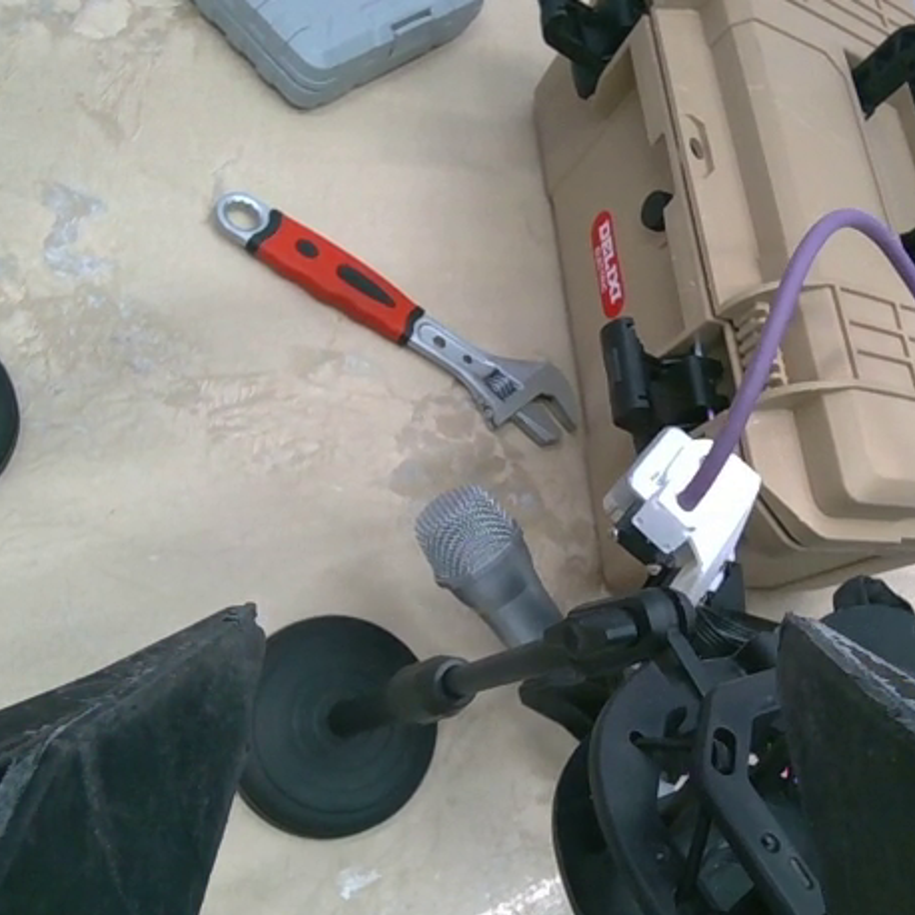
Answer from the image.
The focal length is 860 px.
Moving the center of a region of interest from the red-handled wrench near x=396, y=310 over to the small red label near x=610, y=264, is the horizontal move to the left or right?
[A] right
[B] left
A
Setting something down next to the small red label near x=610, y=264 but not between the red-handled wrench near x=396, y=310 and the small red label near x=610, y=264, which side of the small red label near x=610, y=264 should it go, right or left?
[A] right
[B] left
A
